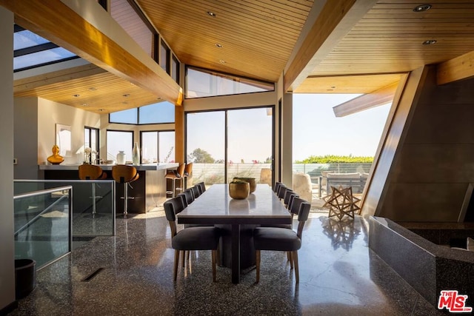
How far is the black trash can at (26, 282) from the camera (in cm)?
252.9
